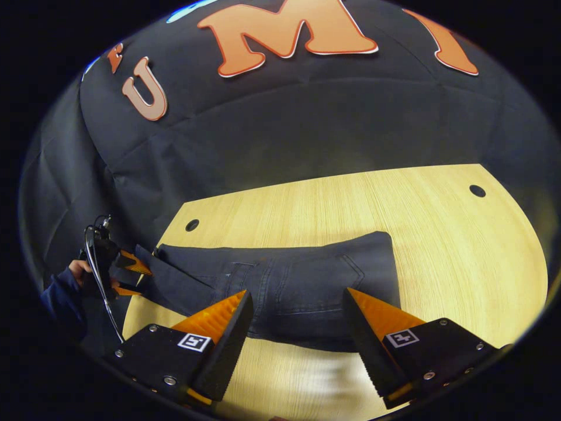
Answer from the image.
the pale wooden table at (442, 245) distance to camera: 24.3 centimetres
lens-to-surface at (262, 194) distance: 56.2 centimetres
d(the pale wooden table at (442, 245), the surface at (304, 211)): 31.7 centimetres
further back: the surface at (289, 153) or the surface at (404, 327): The surface at (289, 153)
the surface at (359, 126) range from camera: 37.0 centimetres
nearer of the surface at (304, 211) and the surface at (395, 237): The surface at (395, 237)
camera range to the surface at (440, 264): 21.9 centimetres
